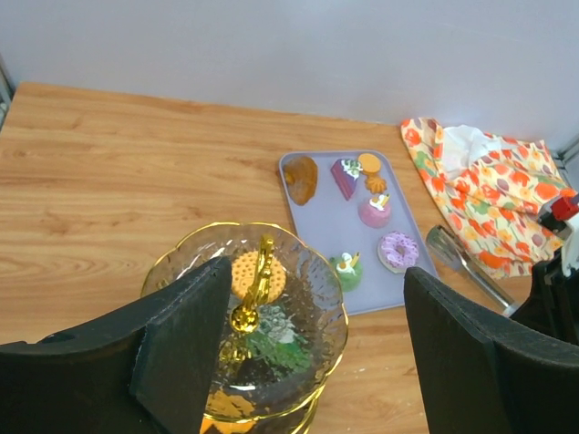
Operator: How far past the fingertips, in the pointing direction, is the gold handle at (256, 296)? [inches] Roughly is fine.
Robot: 3
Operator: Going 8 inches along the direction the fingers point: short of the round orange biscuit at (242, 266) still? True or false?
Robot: False
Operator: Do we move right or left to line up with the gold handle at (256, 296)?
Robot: left
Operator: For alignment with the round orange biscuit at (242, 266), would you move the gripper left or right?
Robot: left
